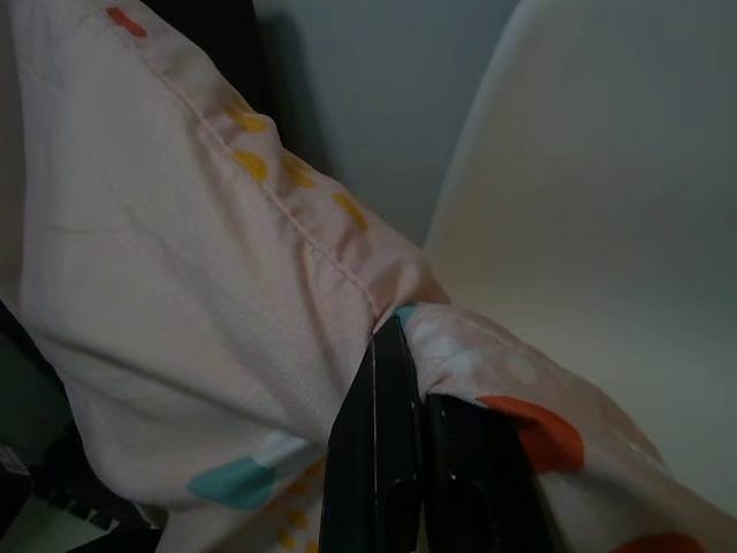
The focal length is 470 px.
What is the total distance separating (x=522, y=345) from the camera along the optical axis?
0.284 feet

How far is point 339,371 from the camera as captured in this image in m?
0.108

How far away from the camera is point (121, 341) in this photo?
0.140 metres

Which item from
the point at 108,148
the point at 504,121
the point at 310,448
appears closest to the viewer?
the point at 310,448

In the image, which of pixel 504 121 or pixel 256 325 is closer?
pixel 256 325

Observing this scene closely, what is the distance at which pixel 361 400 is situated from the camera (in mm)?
80

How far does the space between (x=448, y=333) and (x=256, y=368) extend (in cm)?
5.5

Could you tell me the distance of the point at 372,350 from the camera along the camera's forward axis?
9.3cm

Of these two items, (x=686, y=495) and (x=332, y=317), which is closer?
(x=686, y=495)

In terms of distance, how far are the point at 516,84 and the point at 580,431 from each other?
15.41 inches

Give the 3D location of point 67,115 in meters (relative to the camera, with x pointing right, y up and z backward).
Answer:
(-0.112, 0.058, -0.173)

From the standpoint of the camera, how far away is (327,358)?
0.110 m

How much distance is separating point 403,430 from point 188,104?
0.127m

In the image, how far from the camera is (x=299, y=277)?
12.0 centimetres

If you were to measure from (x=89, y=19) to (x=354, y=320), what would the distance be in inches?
6.12

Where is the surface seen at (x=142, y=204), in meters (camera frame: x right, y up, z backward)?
(-0.073, 0.021, -0.150)

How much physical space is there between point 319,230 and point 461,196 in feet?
1.088

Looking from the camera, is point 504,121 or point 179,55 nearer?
point 179,55

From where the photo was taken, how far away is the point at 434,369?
8.0cm

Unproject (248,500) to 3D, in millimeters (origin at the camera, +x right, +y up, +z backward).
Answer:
(-31, -59, -119)

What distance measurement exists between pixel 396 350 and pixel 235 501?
0.066 metres

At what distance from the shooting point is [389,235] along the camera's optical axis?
0.136 metres

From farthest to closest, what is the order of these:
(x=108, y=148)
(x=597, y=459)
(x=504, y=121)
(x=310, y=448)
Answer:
1. (x=504, y=121)
2. (x=108, y=148)
3. (x=310, y=448)
4. (x=597, y=459)
